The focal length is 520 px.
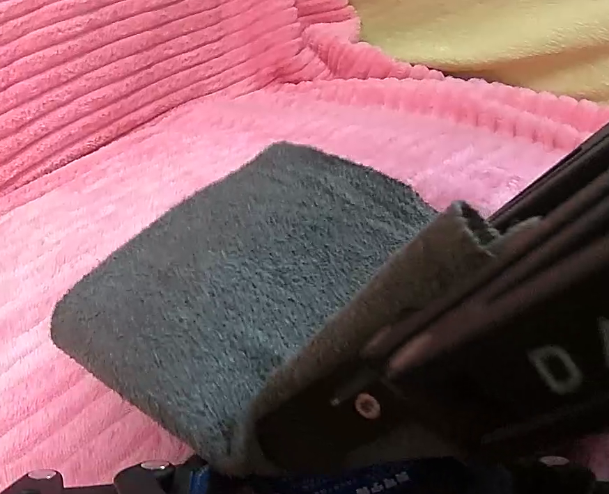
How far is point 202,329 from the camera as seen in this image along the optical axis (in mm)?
138

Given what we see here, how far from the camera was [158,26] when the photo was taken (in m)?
0.45

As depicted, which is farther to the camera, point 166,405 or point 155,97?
point 155,97

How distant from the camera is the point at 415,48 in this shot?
0.52 meters

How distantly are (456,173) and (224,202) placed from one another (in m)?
0.18

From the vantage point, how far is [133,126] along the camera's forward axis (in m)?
0.46

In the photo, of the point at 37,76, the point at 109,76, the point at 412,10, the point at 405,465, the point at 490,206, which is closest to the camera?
the point at 405,465

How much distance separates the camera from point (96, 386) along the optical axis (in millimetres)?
177

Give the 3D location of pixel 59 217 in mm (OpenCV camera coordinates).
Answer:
(-164, -24, 319)

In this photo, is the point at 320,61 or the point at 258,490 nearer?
the point at 258,490

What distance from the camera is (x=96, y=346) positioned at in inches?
5.32

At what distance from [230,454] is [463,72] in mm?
472

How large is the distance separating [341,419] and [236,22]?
1.705 feet

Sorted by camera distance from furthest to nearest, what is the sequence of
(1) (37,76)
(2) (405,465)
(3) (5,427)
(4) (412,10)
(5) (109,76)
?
1. (4) (412,10)
2. (5) (109,76)
3. (1) (37,76)
4. (3) (5,427)
5. (2) (405,465)

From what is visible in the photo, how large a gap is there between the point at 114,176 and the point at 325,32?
0.979 ft

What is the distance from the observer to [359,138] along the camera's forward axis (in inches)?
14.75

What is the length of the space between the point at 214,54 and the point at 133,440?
0.46 m

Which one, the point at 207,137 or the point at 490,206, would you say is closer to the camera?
the point at 490,206

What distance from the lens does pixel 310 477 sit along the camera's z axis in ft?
0.36

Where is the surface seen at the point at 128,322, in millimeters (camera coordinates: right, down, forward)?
(-50, 20, 138)

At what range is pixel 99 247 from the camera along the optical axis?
271 mm

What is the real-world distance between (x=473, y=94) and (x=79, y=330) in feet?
1.20

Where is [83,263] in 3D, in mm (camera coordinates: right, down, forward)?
(-119, 5, 260)
